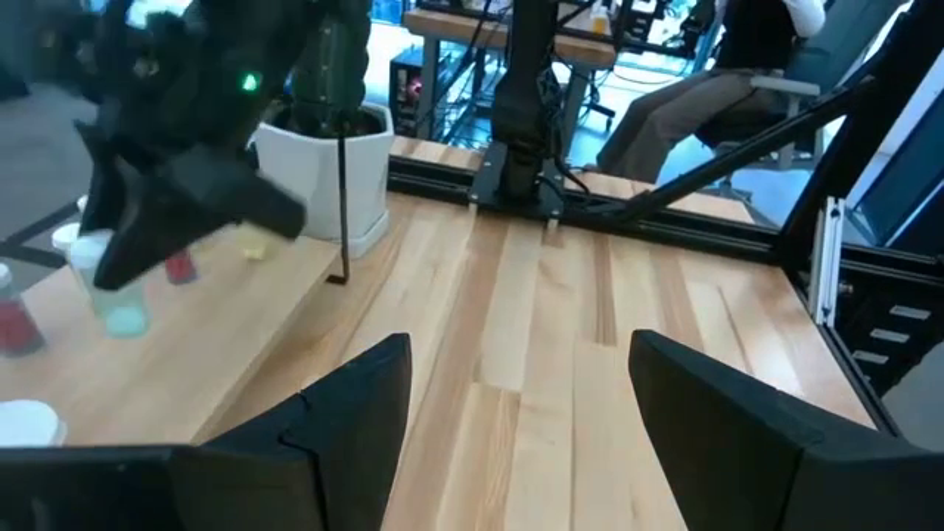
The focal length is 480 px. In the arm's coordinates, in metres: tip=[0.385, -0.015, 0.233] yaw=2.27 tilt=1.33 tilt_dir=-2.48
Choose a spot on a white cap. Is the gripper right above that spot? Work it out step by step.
White cap: pixel (86, 251)
Where the gripper would land: below the picture
Gap right in the picture ≈ -0.207 m
Gap up in the picture ≈ 0.132 m
Picture right, in the arm's axes = (cos(yaw), sin(yaw)) = (cos(2.27), sin(2.27)) = (-0.644, 0.765)
Picture up, in the arm's axes = (-sin(yaw), cos(yaw)) = (-0.765, -0.644)
Move = gap right · picture right + gap up · picture up = -0.207 · (-0.644, 0.765) + 0.132 · (-0.765, -0.644) = (0.032, -0.243) m
New position = tip + move = (0.385, -0.015) + (0.032, -0.243) = (0.417, -0.258) m
Distance to move = √(0.032² + (-0.243)²) = 0.245 m
Lined up (within 0.02 m)? 0.245 ≥ 0.02, so no
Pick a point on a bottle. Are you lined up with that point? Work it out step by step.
Bottle: pixel (120, 307)
Where the gripper would land: below the picture
Gap right in the picture ≈ -0.205 m
Gap up in the picture ≈ 0.138 m
Picture right, in the arm's axes = (cos(yaw), sin(yaw)) = (cos(2.27), sin(2.27)) = (-0.644, 0.765)
Picture up, in the arm's axes = (-sin(yaw), cos(yaw)) = (-0.765, -0.644)
Move = gap right · picture right + gap up · picture up = -0.205 · (-0.644, 0.765) + 0.138 · (-0.765, -0.644) = (0.026, -0.246) m
New position = tip + move = (0.385, -0.015) + (0.026, -0.246) = (0.411, -0.261) m
Distance to move = √(0.026² + (-0.246)²) = 0.247 m
Lined up (within 0.02 m)? 0.247 ≥ 0.02, so no
